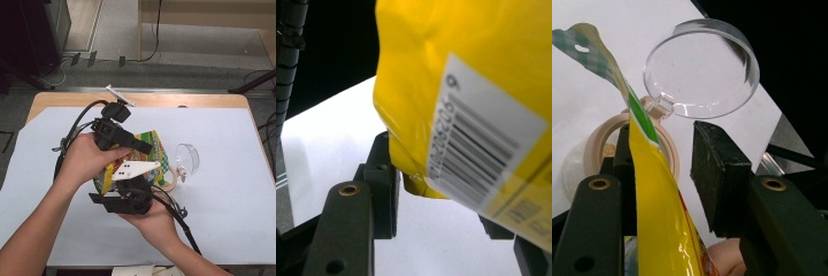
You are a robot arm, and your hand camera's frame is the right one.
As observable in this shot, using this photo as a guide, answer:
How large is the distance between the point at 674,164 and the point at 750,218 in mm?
148

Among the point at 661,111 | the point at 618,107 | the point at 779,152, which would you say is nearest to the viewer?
the point at 661,111

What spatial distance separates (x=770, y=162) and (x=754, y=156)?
3.912 feet

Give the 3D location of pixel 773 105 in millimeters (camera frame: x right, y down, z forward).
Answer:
(148, -59, 511)

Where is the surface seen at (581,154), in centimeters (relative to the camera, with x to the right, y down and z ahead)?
(-11.4, 1.8, 26.5)

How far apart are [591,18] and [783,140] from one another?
1.478 meters

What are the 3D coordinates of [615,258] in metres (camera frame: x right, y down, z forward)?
(-0.014, 0.023, 0.049)

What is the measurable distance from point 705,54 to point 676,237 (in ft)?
0.464

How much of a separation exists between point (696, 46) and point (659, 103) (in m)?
0.057

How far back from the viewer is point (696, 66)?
0.195 metres

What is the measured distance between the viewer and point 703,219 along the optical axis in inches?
13.64

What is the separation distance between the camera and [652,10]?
15.16 inches

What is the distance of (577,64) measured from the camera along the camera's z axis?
0.942 feet

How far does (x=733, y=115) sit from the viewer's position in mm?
436

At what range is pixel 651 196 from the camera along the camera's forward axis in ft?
0.249

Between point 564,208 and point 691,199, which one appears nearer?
point 564,208

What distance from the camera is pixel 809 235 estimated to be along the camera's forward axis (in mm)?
62

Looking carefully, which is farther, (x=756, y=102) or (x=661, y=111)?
(x=756, y=102)

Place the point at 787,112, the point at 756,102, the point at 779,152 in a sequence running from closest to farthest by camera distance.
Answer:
the point at 756,102
the point at 787,112
the point at 779,152

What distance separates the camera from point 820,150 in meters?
1.421

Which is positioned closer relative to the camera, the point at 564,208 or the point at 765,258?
the point at 765,258

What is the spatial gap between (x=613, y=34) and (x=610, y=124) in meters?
0.187

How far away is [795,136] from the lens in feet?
5.235
